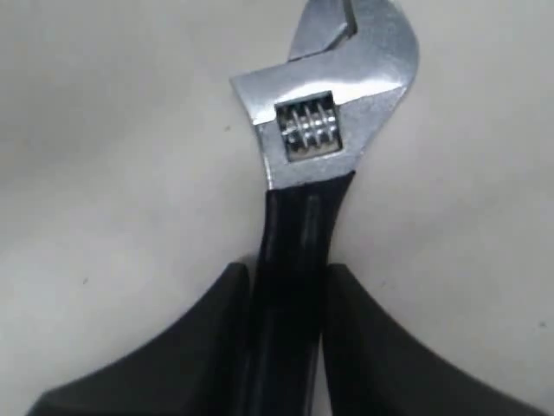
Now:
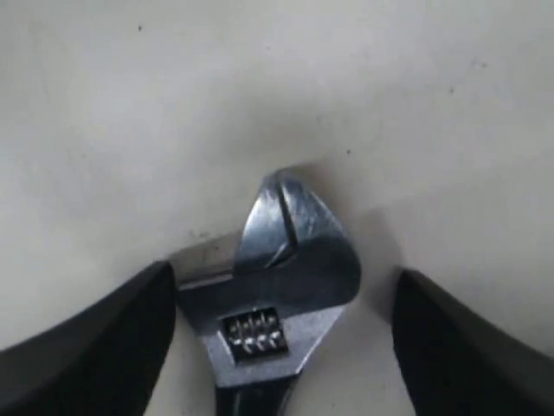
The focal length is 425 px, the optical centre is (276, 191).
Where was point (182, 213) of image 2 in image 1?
out of view
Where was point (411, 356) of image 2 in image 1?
on the gripper
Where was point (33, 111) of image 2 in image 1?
out of view
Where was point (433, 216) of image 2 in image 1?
out of view
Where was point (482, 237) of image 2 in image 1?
out of view
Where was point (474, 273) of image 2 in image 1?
out of view
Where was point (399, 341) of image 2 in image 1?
on the gripper
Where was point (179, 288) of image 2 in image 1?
on the gripper
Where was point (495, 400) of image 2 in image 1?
on the gripper
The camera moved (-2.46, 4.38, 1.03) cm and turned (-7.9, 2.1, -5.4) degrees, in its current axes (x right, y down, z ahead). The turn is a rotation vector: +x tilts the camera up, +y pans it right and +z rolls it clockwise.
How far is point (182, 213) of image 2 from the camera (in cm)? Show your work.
Match in image 1: out of view, so can't triangulate
Depth ≈ 11.7 cm
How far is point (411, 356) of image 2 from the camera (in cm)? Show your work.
Match in image 1: it moves with the camera, so can't triangulate
Depth ≈ 9.4 cm
